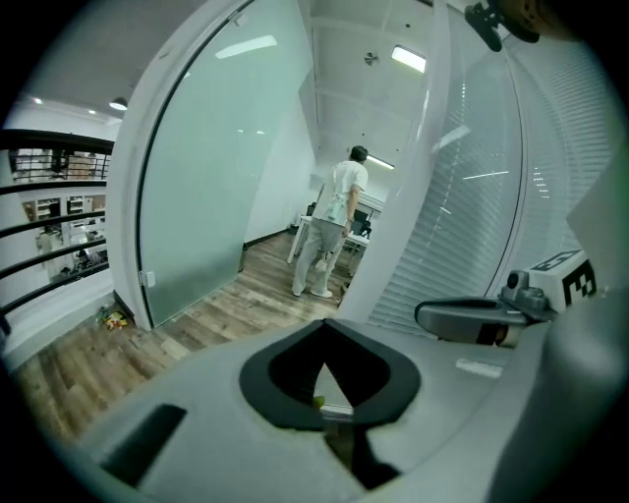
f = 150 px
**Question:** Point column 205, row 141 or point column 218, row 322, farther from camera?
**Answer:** Point column 218, row 322

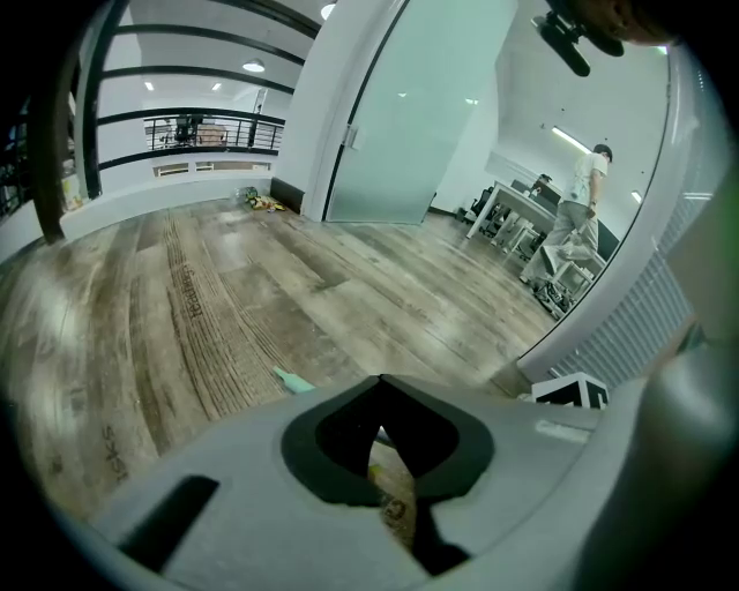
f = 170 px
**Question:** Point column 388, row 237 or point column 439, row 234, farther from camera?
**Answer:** Point column 439, row 234

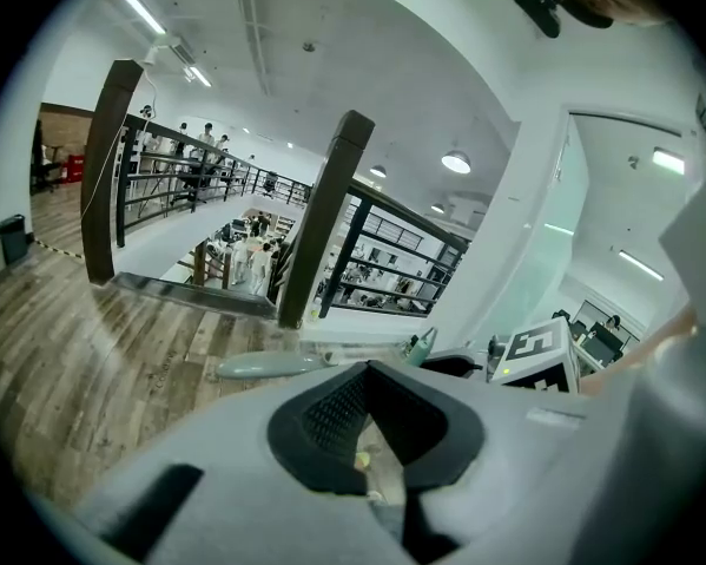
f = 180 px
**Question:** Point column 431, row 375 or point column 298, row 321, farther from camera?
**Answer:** Point column 298, row 321

